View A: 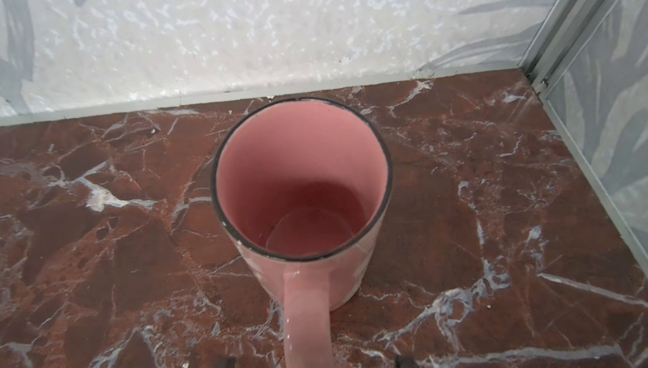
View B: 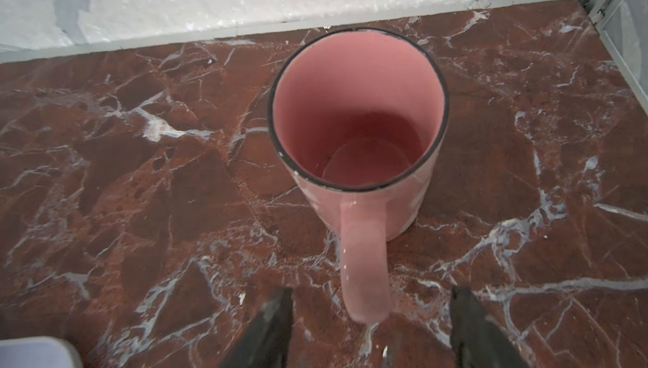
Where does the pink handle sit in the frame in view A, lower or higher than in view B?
Lower.
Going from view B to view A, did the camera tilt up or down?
Up.
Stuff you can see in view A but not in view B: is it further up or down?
Up.
